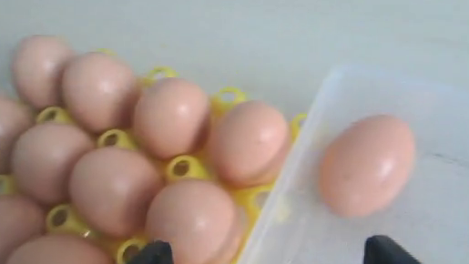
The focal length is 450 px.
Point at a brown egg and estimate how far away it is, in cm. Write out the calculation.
Pixel: (367, 164)
Opposite edges: (327, 205), (407, 125)
Size in pixels = sqrt((407 - 327)^2 + (205 - 125)^2) = 113 px
True size ≈ 5.8 cm
Depth = focal length * true size / size in pixels = 450 * 5.8 / 113 = 23.1 cm
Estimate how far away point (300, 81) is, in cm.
30.4
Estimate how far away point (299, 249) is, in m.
0.25
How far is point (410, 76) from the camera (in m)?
0.29
